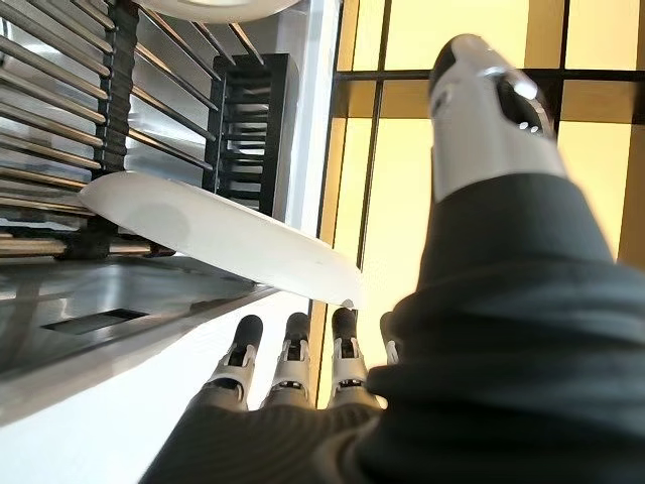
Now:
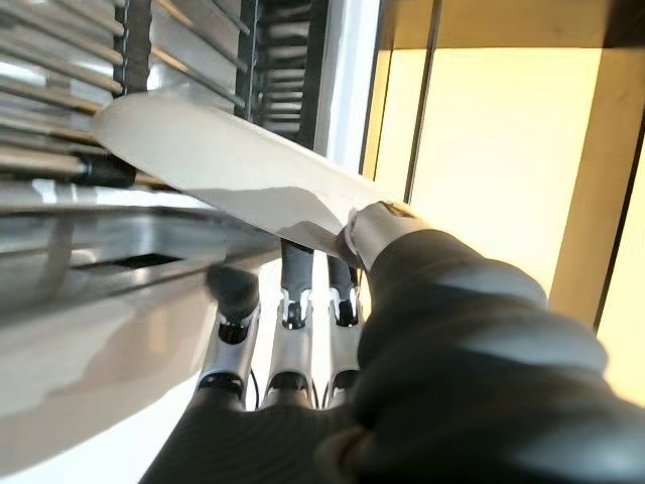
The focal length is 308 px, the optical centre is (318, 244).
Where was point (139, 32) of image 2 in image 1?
[119, 120]
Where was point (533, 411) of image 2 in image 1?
on the gripper
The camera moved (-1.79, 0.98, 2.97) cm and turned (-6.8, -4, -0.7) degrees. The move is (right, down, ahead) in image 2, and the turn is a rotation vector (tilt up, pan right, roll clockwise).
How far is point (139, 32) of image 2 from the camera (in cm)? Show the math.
In image 1: (119, 120)
Lens distortion: small
With the camera's turn undone = (119, 120) rotated by (6.8, 4, 0.7) degrees = (140, 79)
Shift in y = 79 - 32 = 47 px
Pixels from centre = 79 - 244 = -165 px
Depth = (focal length * move down - pixels from centre * move ahead) / shift = (308 * 0.98 - (-165) * 2.97) / 47 = (301.84 - (-490.05)) / 47 = 791.89 / 47 = 16.8 cm
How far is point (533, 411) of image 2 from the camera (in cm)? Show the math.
In image 1: it moves with the camera, so can't triangulate
Depth by eye: about 4.0 cm
